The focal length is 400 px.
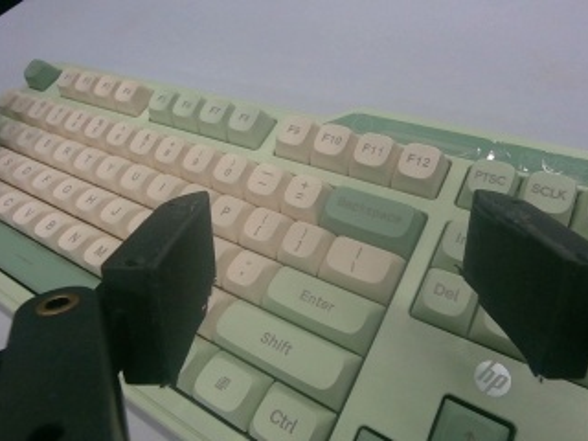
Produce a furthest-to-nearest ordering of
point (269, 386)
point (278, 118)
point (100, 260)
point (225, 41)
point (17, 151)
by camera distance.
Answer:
point (225, 41) → point (17, 151) → point (278, 118) → point (100, 260) → point (269, 386)

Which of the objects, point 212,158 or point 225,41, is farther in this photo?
point 225,41

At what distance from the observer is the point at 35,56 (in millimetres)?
373

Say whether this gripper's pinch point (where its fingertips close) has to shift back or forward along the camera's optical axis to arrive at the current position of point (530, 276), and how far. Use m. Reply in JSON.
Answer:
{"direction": "back", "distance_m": 0.038}

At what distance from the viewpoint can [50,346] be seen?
6.0 centimetres

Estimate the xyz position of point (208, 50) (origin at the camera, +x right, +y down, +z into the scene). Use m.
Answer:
(-0.065, -0.130, 0.306)

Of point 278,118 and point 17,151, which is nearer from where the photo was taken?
point 278,118

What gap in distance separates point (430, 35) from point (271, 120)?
0.450ft

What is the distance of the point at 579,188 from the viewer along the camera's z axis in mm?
129

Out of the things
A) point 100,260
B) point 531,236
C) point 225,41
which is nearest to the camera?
point 531,236

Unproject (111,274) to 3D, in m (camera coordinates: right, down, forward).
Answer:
(-0.031, 0.009, 0.070)

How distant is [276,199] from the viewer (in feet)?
0.53

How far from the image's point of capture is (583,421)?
3.97 inches

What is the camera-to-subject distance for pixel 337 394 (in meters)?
0.12

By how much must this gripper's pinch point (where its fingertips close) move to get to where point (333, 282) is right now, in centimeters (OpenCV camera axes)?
(0.0, 1.3, 2.8)

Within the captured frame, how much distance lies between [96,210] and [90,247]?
20 mm

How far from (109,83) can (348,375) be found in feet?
0.69

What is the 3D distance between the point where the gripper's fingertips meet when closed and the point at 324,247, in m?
0.03

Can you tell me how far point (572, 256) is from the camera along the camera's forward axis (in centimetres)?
6.6

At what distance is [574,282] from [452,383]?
0.06 meters

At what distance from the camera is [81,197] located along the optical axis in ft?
0.63

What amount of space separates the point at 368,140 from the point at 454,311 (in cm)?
7.3

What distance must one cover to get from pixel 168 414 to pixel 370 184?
0.355 feet

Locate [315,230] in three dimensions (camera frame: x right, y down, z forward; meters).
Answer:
(0.008, 0.004, 0.148)

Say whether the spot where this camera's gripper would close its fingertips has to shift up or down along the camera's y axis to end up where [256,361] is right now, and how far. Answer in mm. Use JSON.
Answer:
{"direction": "down", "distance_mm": 37}

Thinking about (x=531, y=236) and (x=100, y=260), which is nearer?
(x=531, y=236)

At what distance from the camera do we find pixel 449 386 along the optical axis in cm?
11.4
